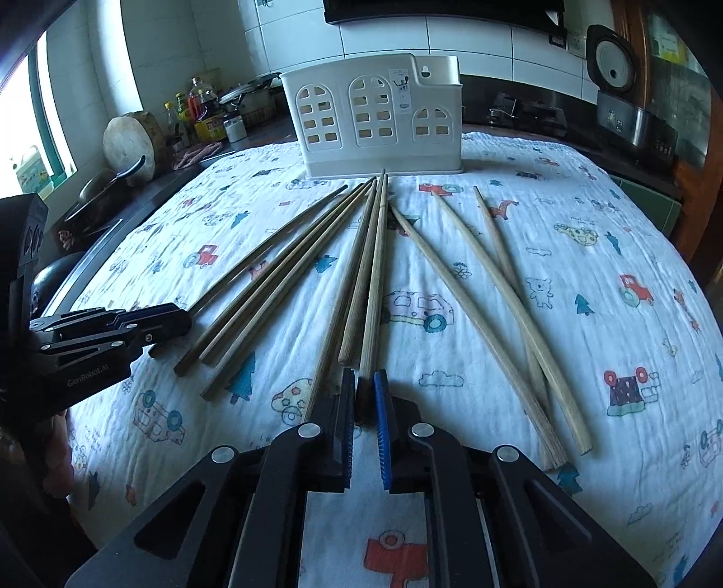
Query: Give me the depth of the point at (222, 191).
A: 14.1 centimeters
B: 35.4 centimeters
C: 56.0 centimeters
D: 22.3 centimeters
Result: B
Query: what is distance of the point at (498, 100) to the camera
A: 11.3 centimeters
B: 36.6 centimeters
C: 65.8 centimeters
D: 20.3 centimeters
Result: C
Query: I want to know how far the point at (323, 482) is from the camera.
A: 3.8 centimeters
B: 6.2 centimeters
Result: B
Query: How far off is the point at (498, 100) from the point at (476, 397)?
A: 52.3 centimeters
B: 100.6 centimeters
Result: B
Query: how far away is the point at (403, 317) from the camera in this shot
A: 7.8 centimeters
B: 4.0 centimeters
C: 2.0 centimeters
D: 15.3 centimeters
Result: D
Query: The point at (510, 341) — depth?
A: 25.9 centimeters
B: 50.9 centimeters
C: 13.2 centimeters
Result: C
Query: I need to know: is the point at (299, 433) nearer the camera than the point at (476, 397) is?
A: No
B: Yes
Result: B
